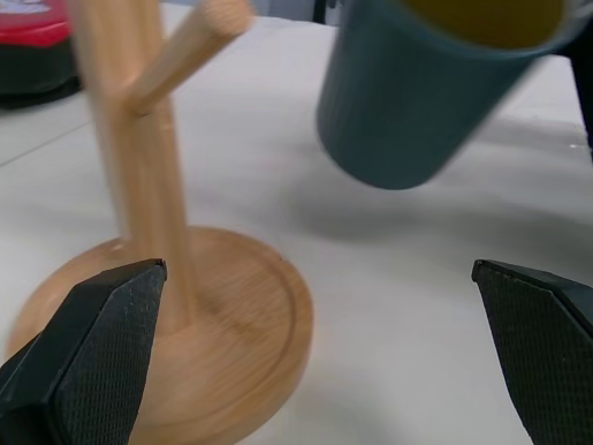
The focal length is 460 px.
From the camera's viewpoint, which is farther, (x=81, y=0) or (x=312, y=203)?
(x=312, y=203)

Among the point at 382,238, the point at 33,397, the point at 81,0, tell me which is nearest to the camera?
the point at 33,397

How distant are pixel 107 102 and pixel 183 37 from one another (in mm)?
51

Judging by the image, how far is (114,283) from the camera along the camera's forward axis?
77 millimetres

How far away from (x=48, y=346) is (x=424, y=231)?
9.42 inches

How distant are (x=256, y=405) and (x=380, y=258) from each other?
11.7 cm

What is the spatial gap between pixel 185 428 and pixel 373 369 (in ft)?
0.27

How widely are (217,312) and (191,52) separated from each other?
13.1cm

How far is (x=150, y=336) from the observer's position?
0.293 ft

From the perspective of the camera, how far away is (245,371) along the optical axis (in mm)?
172

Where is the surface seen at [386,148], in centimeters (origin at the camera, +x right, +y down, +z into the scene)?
(4.1, -3.4, 21.2)

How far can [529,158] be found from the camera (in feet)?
1.22

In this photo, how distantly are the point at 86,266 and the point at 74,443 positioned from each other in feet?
0.56

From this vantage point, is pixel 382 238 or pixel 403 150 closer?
pixel 403 150

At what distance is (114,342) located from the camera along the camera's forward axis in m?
0.07

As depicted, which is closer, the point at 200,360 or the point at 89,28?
the point at 89,28

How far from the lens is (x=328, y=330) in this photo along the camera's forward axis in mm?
207

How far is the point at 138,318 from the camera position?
0.272 feet

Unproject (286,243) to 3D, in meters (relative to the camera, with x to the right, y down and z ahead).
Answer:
(-0.006, 0.012, 0.257)

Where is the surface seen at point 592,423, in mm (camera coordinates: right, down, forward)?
(42, 29, 65)

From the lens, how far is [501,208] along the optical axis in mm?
303

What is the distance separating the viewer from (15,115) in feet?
1.29

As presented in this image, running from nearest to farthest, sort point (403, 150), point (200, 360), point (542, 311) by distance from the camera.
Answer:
point (542, 311) < point (200, 360) < point (403, 150)
